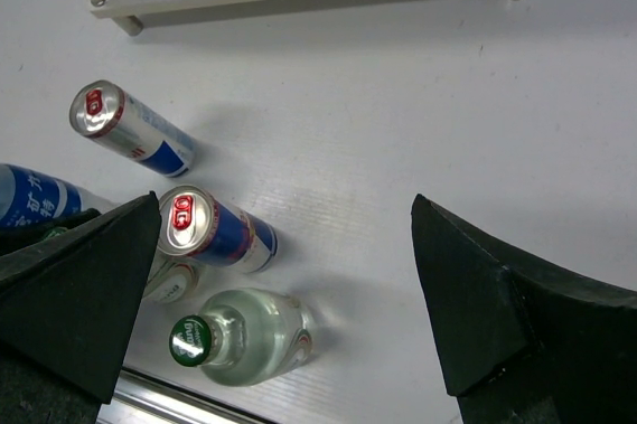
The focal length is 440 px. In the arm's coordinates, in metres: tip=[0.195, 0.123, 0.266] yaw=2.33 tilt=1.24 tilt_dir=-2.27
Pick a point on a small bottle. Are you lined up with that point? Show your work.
Small bottle: pixel (249, 337)
Going straight down, the gripper lands at: (390, 271)
Offset right in the image ≈ -0.072 m
Offset up in the image ≈ -0.049 m
Image right, in the arm's axes = (cos(yaw), sin(yaw)) = (cos(2.33), sin(2.33)) = (-0.688, 0.725)
Image up, in the arm's axes = (-sin(yaw), cos(yaw)) = (-0.725, -0.688)
Move = offset right * image right + offset up * image up = -0.072 * (-0.688, 0.725) + (-0.049) * (-0.725, -0.688) = (0.085, -0.018) m
New position = tip + move = (0.195, 0.123) + (0.085, -0.018) = (0.280, 0.105) m
Length of the move = sqrt(0.085^2 + (-0.018)^2) = 0.087 m
Lined up (within 0.02 m)? 0.087 >= 0.02, so no
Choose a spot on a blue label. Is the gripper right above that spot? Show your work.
Blue label: pixel (37, 195)
Going straight down, the gripper lands at: (390, 271)
Offset right in the image ≈ -0.229 m
Offset up in the image ≈ 0.045 m
Image right, in the arm's axes = (cos(yaw), sin(yaw)) = (cos(2.33), sin(2.33)) = (-0.688, 0.725)
Image up, in the arm's axes = (-sin(yaw), cos(yaw)) = (-0.725, -0.688)
Move = offset right * image right + offset up * image up = -0.229 * (-0.688, 0.725) + 0.045 * (-0.725, -0.688) = (0.125, -0.197) m
New position = tip + move = (0.195, 0.123) + (0.125, -0.197) = (0.320, -0.074) m
Length of the move = sqrt(0.125^2 + (-0.197)^2) = 0.233 m
Lined up (within 0.02 m)? 0.233 >= 0.02, so no
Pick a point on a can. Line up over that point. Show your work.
Can: pixel (106, 115)
Going straight down, the gripper lands at: (390, 271)
Offset right in the image ≈ -0.209 m
Offset up in the image ≈ 0.120 m
Image right, in the arm's axes = (cos(yaw), sin(yaw)) = (cos(2.33), sin(2.33)) = (-0.688, 0.725)
Image up, in the arm's axes = (-sin(yaw), cos(yaw)) = (-0.725, -0.688)
Move = offset right * image right + offset up * image up = -0.209 * (-0.688, 0.725) + 0.120 * (-0.725, -0.688) = (0.057, -0.234) m
New position = tip + move = (0.195, 0.123) + (0.057, -0.234) = (0.252, -0.111) m
Length of the move = sqrt(0.057^2 + (-0.234)^2) = 0.241 m
Lined up before moving (within 0.02 m)? 0.241 >= 0.02, so no
